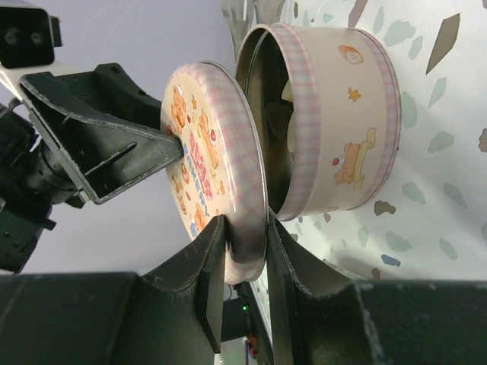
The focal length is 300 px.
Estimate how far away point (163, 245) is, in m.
0.763
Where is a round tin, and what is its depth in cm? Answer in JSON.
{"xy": [318, 85], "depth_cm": 15.5}
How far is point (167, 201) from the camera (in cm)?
67.7
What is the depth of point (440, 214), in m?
0.152
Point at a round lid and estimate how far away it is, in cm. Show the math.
Pixel: (218, 179)
Edge pixels: (197, 63), (234, 283)
Size in the image = sqrt((234 - 197)**2 + (283 - 63)**2) = 223 px
Real size ~ 10.8 cm
Distance = focal length * real size / size in the image = 300 * 10.8 / 223 = 14.5 cm
